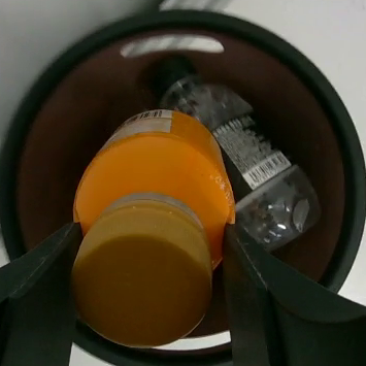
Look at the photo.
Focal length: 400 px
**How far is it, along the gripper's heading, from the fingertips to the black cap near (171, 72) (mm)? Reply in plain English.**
The axial distance from the jaws to the black cap near (171, 72) is 147 mm.

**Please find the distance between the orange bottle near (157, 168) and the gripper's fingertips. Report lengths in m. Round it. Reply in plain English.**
The orange bottle near (157, 168) sits 0.03 m from the gripper's fingertips.

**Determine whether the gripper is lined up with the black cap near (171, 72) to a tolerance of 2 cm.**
No

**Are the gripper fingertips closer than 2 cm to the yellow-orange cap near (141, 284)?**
No

